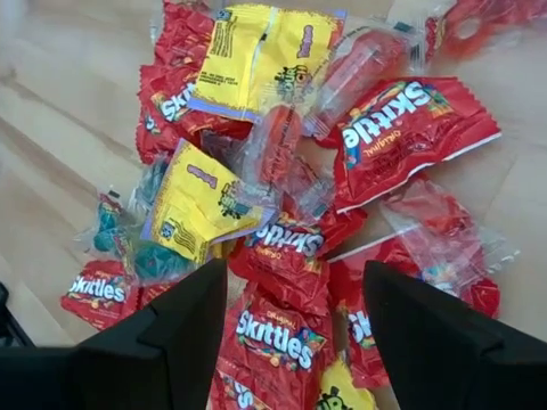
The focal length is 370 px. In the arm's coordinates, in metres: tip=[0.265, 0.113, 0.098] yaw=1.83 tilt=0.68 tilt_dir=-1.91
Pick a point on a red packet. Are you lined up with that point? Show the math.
Red packet: pixel (418, 121)
Spot straight below the gripper: (388, 242)
Gap right in the picture ≈ 0.016 m
Gap up in the picture ≈ 0.061 m
Picture right, in the arm's axes = (cos(yaw), sin(yaw)) = (cos(1.83), sin(1.83)) = (-0.256, 0.967)
Picture up, in the arm's axes = (-sin(yaw), cos(yaw)) = (-0.967, -0.256)
Move = gap right × picture right + gap up × picture up = 0.016 × (-0.256, 0.967) + 0.061 × (-0.967, -0.256) = (-0.063, 0.000) m
Target = tip + move = (0.265, 0.113) + (-0.063, 0.000) = (0.202, 0.113) m
Length of the move = √((-0.063)² + 0.000²) = 0.063 m
Lined up (within 0.02 m)? 0.063 ≥ 0.02, so no
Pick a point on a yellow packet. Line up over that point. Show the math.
Yellow packet: pixel (198, 218)
Spot straight below the gripper: (388, 242)
Gap right in the picture ≈ -0.114 m
Gap up in the picture ≈ 0.013 m
Picture right, in the arm's axes = (cos(yaw), sin(yaw)) = (cos(1.83), sin(1.83)) = (-0.256, 0.967)
Picture up, in the arm's axes = (-sin(yaw), cos(yaw)) = (-0.967, -0.256)
Move = gap right × picture right + gap up × picture up = -0.114 × (-0.256, 0.967) + 0.013 × (-0.967, -0.256) = (0.017, -0.114) m
Target = tip + move = (0.265, 0.113) + (0.017, -0.114) = (0.282, -0.001) m
Length of the move = √(0.017² + (-0.114)²) = 0.115 m
Lined up before moving (within 0.02 m)? 0.115 ≥ 0.02, so no
